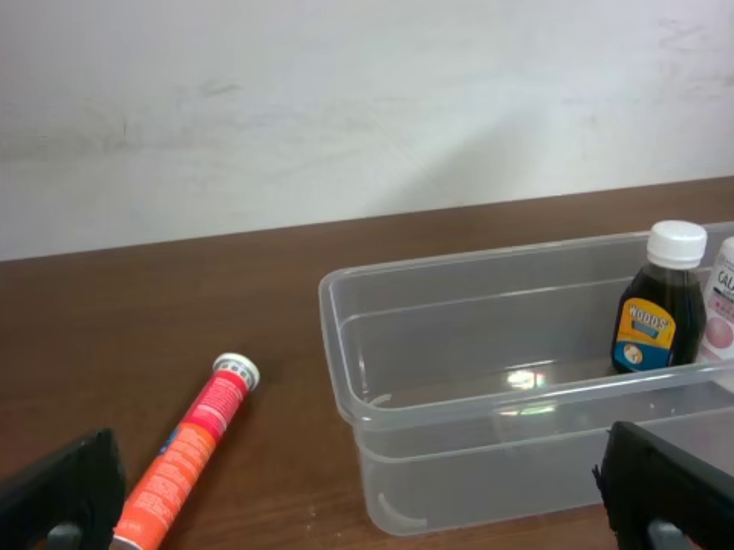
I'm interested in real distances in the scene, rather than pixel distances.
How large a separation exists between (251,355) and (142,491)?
0.153 metres

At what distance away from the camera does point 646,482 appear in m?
0.081

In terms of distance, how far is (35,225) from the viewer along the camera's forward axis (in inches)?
22.96

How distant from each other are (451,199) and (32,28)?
499 mm

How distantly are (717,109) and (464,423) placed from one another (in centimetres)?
68.1

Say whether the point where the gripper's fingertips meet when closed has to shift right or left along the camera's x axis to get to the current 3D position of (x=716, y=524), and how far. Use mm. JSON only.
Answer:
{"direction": "right", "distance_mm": 47}

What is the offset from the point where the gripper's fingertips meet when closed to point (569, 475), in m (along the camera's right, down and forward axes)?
(0.105, 0.070, 0.159)

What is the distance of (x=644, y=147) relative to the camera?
668mm

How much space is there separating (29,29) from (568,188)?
65.4 centimetres

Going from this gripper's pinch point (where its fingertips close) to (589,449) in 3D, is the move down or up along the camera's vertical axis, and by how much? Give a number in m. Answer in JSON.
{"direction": "down", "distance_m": 0.053}

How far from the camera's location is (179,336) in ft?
1.429

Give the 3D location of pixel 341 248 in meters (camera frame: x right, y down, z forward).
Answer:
(-0.029, -0.031, 0.572)

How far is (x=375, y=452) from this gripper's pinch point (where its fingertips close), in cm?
13.4

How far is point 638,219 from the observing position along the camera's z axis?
594 mm

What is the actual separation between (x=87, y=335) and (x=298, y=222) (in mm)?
280

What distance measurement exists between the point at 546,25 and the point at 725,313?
0.403 m

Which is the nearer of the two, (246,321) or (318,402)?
(318,402)

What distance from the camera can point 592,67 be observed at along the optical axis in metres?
0.606

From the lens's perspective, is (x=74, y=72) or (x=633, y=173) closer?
(x=74, y=72)

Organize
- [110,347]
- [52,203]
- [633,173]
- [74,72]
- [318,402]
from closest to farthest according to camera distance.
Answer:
1. [318,402]
2. [110,347]
3. [74,72]
4. [52,203]
5. [633,173]

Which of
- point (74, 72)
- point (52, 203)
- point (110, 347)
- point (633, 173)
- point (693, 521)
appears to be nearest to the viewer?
point (693, 521)

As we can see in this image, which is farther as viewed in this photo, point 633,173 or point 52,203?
point 633,173

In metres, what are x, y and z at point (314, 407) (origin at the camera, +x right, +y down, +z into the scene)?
(-0.037, 0.093, 0.350)

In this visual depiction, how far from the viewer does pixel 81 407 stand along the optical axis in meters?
0.362

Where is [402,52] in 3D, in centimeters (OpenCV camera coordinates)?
(4.1, -25.2, 56.2)

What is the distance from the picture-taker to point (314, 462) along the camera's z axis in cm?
30.8

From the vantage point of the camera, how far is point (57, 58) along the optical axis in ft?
1.679
